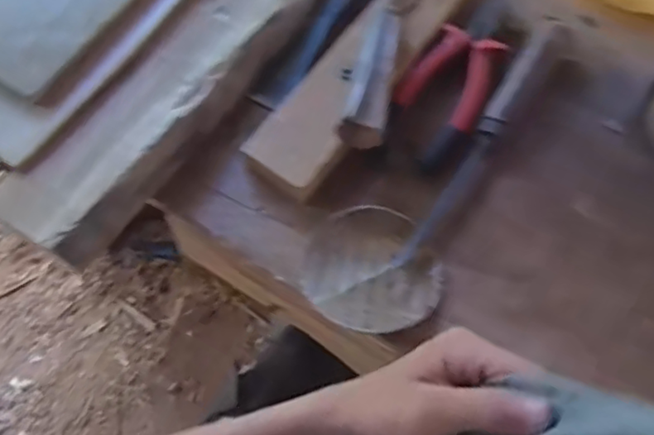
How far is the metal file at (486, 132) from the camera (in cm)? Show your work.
Endpoints: (558, 21), (402, 266)
Real size ≈ 21.7 cm
Size in pixels = √((558 − 402)² + (266 − 21)²) = 290 px
Focal length ≈ 590 px
Depth = focal length × real size ÷ size in pixels = 590 × 21.7 ÷ 290 = 44.1 cm
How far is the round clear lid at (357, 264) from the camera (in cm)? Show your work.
Endpoints: (301, 271), (443, 271)
Real size ≈ 9.8 cm
Size in pixels = 443 − 301 = 142 px
Depth = focal length × real size ÷ size in pixels = 590 × 9.8 ÷ 142 = 40.7 cm
